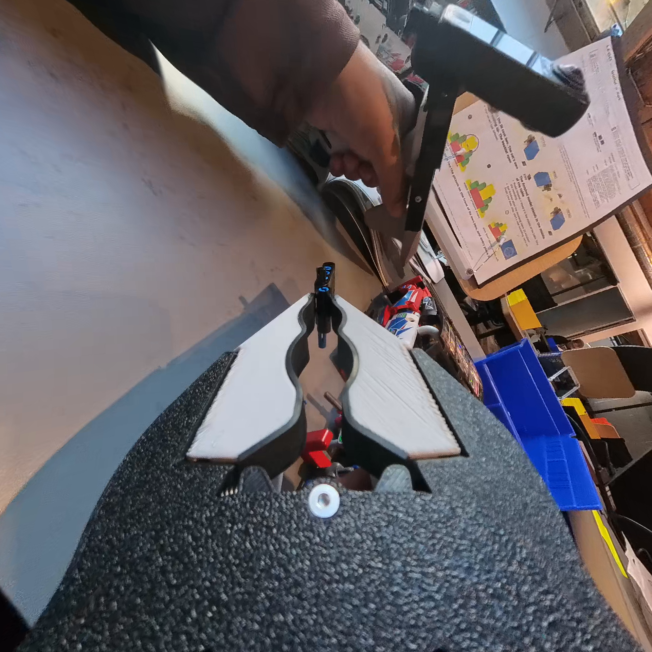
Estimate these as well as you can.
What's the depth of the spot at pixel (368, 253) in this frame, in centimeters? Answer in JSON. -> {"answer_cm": 36.3}
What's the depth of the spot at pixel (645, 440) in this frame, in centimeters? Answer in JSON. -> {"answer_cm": 483.1}
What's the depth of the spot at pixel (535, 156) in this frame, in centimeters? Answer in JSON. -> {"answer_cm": 47.8}
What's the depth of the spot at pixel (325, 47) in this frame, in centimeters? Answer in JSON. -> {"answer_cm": 17.9}
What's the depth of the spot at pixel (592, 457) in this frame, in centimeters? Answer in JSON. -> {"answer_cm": 60.0}
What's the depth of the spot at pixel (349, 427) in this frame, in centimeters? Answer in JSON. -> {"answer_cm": 7.2}
